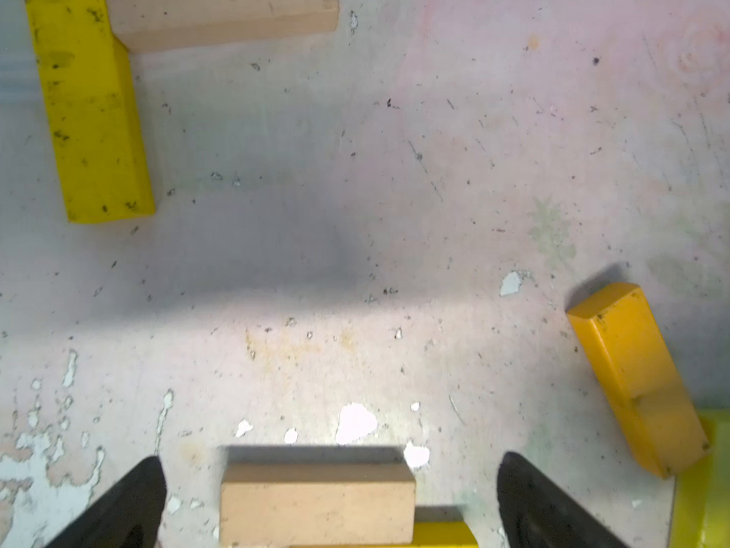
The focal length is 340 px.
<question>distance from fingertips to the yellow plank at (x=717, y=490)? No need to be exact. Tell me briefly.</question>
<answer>The gap is 22 centimetres.</answer>
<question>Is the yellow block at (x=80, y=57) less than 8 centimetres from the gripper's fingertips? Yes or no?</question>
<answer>no</answer>
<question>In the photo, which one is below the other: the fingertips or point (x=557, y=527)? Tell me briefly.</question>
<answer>In the photo, point (x=557, y=527) is below the fingertips.</answer>
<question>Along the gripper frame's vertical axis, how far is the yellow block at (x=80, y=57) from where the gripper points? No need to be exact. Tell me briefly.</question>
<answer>The gripper should go 10 centimetres up.</answer>
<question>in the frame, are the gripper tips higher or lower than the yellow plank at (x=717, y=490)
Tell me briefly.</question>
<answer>The gripper tips are higher in the frame.</answer>
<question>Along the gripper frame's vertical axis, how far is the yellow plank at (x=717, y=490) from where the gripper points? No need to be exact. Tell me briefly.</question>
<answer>The gripper should go 8 centimetres down.</answer>
